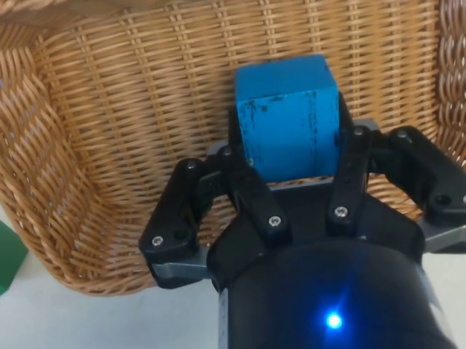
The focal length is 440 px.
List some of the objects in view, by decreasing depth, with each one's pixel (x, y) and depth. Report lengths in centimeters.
1. green block: [13, 252]; 32.4 cm
2. wicker basket: [100, 100]; 27.6 cm

